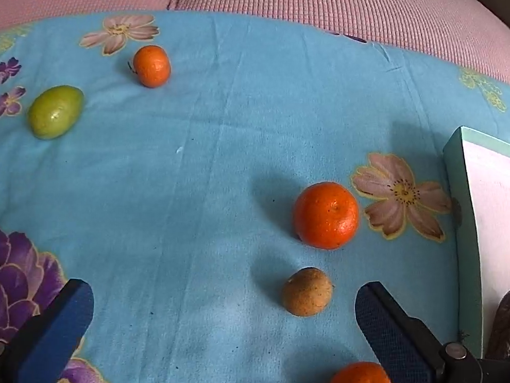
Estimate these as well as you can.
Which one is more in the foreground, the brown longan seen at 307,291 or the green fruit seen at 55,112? Should be the brown longan.
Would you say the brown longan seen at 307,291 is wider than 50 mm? No.
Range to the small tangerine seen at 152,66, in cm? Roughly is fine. 24 cm or so.
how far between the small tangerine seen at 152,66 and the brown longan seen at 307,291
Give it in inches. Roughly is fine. approx 8 in
